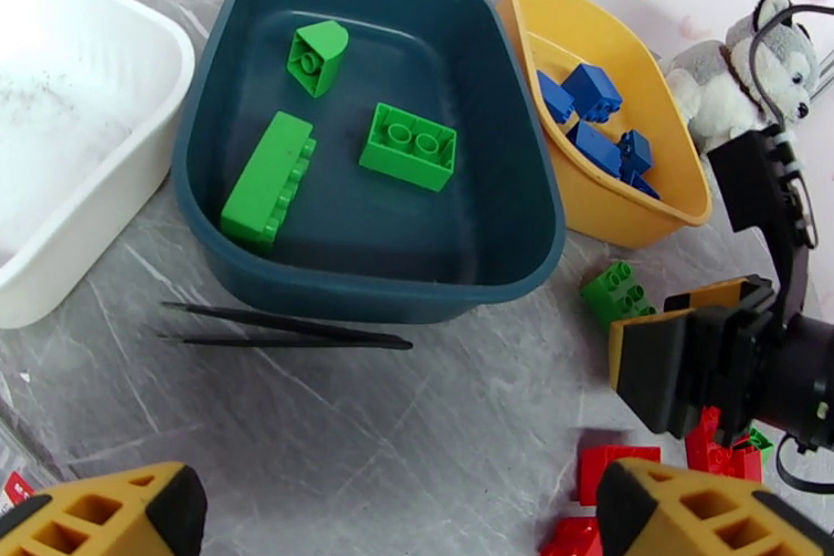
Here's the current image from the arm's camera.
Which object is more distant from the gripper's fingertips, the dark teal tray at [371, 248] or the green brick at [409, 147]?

the green brick

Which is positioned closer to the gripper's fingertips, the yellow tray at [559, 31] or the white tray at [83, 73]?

the white tray

